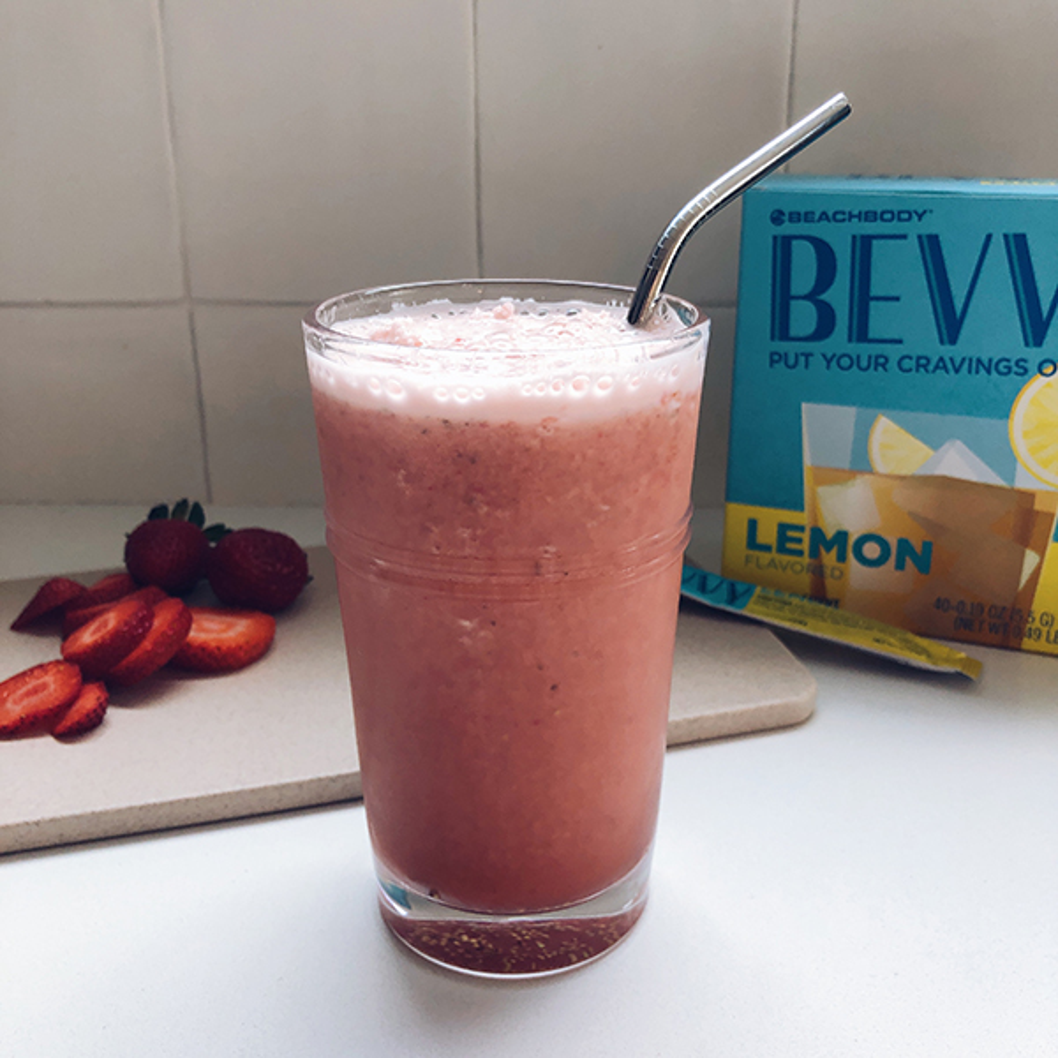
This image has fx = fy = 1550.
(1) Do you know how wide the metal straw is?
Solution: around 0.6 centimetres
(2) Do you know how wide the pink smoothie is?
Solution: around 7.1 centimetres
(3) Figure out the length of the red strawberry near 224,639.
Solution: around 3.1 centimetres
